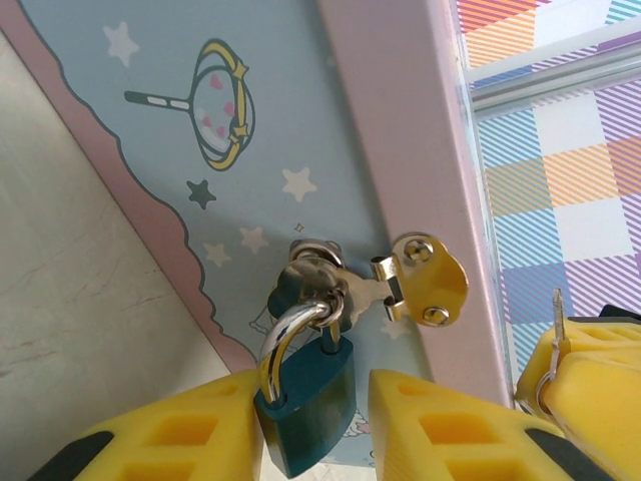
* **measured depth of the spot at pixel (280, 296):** 8.6 cm
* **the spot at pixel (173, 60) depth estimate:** 6.8 cm
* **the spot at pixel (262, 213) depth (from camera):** 8.2 cm
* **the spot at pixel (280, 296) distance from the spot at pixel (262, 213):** 1.8 cm
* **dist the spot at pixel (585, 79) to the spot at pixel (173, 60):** 73.6 cm
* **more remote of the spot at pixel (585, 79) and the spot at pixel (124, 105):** the spot at pixel (585, 79)
